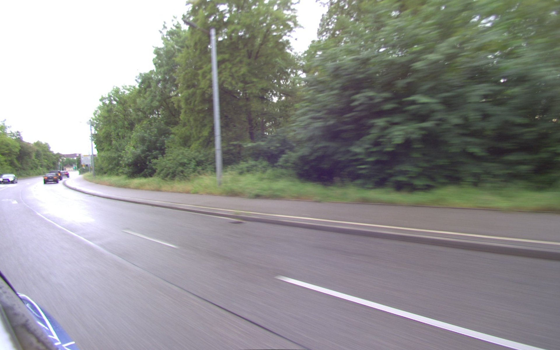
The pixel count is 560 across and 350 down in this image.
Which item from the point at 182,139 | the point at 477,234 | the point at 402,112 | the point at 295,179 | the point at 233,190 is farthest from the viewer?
the point at 182,139

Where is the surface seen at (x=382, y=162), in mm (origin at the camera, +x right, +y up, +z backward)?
(4245, 432, -11557)

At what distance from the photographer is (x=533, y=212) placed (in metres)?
6.79

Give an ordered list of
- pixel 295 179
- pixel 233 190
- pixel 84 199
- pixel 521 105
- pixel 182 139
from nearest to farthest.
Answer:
pixel 521 105 → pixel 233 190 → pixel 295 179 → pixel 84 199 → pixel 182 139

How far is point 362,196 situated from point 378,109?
3.12 meters

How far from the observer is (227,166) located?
21.8m

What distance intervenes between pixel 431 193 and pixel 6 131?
274ft

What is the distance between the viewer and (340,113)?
12360 millimetres

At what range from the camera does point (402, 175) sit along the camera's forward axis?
33.3 feet

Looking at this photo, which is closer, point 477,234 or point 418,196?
point 477,234

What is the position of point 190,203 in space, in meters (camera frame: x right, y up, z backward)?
(-4.12, -1.39, -14.07)

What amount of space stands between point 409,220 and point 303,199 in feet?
16.3

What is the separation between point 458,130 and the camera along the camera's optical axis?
30.8 ft

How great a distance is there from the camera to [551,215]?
6615mm

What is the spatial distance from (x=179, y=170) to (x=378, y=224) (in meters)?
17.5

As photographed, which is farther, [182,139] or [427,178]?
[182,139]

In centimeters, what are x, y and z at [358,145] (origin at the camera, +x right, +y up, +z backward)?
(309, 103, -1080)

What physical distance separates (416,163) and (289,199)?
4994mm

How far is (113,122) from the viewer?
4669 cm

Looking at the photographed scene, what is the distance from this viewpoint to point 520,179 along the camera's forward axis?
9.05 m

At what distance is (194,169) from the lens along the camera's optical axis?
2166 centimetres

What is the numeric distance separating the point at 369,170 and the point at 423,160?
83.2 inches

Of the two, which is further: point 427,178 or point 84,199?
point 84,199
